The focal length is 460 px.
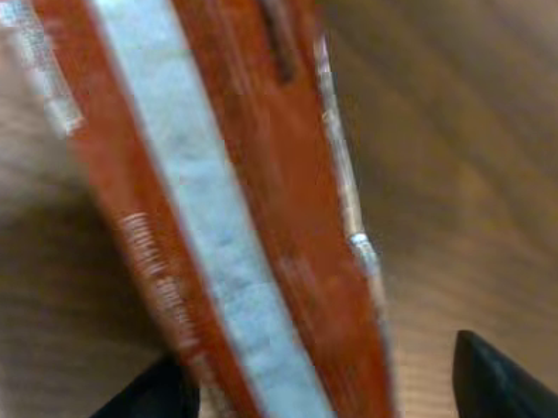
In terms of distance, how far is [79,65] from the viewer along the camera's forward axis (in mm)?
66

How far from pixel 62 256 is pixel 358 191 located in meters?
0.063

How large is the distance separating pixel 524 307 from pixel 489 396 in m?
0.088

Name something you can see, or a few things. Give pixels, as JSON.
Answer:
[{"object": "red wrapper", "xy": [216, 213]}]

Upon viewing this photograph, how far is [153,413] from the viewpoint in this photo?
0.074 m

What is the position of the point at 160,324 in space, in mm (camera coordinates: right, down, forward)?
(-24, 23, 93)

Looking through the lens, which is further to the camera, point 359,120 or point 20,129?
point 359,120

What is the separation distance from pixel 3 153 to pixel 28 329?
1.22 inches

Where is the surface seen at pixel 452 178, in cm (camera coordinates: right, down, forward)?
(4.7, -0.8, 12.0)

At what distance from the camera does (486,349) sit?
0.263 feet

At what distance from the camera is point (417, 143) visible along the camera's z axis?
11.2cm

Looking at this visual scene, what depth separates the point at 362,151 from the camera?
106 millimetres

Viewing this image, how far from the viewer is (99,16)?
2.55 inches

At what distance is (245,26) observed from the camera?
2.79 inches

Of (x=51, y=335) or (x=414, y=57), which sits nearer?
(x=51, y=335)

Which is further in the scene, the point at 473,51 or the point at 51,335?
the point at 473,51

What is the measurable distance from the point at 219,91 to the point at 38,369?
0.198ft

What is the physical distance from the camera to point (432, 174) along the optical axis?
0.117 m
